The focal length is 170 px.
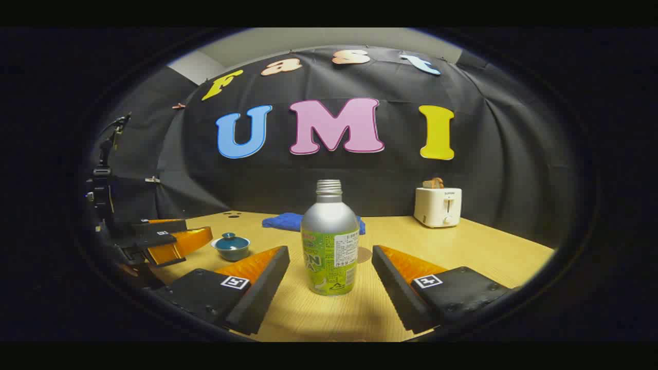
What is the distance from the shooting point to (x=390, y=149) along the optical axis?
2.011ft

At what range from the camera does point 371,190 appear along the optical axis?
670 millimetres

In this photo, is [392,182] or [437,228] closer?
[437,228]

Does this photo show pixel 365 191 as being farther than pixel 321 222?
Yes

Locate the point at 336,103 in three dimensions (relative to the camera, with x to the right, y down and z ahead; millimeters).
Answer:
(26, -406, 595)

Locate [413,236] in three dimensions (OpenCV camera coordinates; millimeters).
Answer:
(254, 163, 436)

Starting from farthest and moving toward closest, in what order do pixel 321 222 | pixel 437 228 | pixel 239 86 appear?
1. pixel 239 86
2. pixel 437 228
3. pixel 321 222

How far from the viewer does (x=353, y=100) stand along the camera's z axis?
1.912 ft

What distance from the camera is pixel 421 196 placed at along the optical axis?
0.57 metres

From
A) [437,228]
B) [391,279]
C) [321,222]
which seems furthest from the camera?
[437,228]

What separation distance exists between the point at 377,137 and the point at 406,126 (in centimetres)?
14.1

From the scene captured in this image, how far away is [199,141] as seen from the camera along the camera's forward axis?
2.128 feet

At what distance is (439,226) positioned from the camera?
47.0cm

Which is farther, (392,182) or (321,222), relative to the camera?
(392,182)

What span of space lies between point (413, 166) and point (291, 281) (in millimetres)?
631

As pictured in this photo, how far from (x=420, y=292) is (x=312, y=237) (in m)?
0.14

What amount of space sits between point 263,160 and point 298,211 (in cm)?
30.3

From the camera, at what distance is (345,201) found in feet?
2.28

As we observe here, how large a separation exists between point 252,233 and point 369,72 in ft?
2.89

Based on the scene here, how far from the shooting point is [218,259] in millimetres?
260

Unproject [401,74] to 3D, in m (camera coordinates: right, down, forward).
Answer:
(0.334, -0.613, 0.534)

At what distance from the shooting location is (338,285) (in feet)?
0.62

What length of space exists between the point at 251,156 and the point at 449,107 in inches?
37.95
